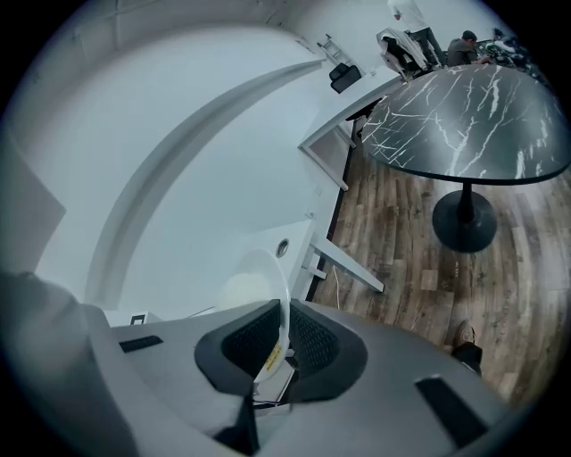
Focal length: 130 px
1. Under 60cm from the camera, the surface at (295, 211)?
Nope
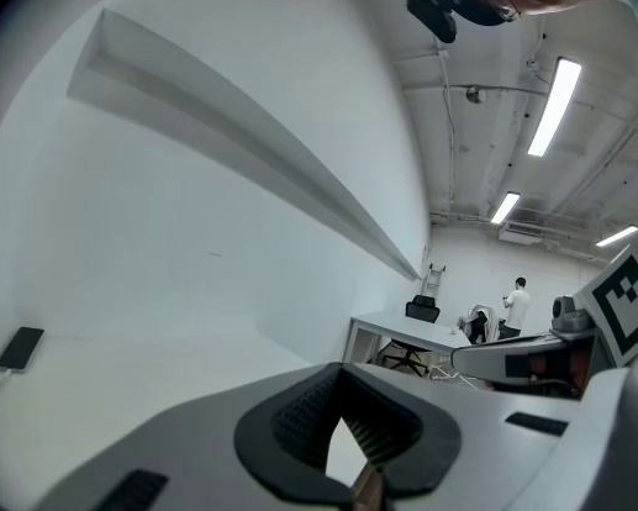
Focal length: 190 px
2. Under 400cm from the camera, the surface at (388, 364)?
Yep
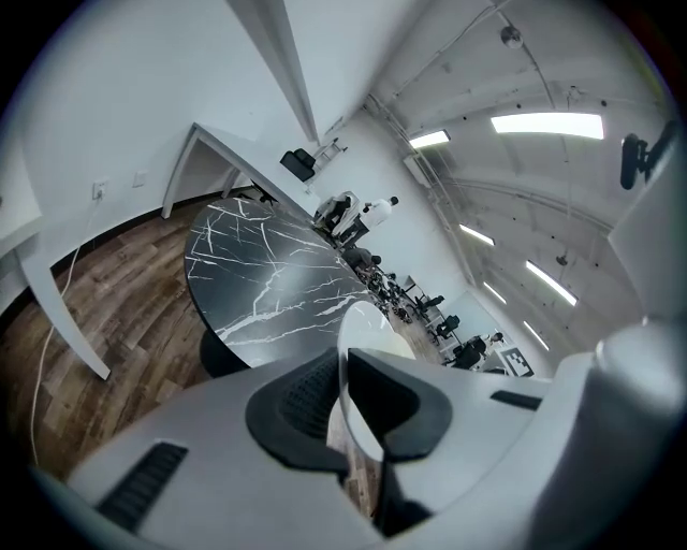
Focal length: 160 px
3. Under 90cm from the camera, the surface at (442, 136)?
Nope
